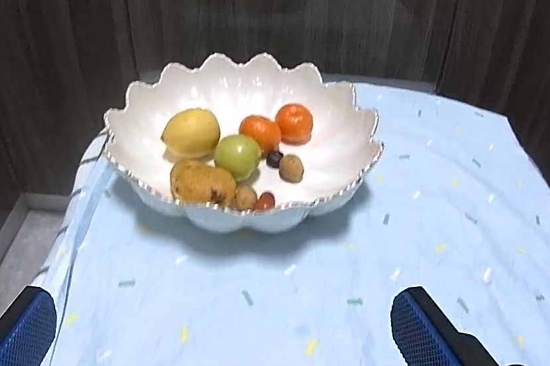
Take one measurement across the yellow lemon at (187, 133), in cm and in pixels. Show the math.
Physical size ≈ 6.2 cm
Edges: (161, 137), (219, 130)
Size in pixels = √((219 - 161)² + (137 - 130)²) = 58 px
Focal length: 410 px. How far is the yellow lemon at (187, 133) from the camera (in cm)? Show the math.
Distance = focal length · physical size / size in pixels = 410 · 6.2 / 58 = 43.8 cm
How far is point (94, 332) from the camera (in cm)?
29.4
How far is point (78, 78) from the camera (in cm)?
76.8
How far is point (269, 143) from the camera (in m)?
0.437
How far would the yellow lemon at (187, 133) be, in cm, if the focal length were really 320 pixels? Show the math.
Distance = focal length · physical size / size in pixels = 320 · 6.2 / 58 = 34.2 cm
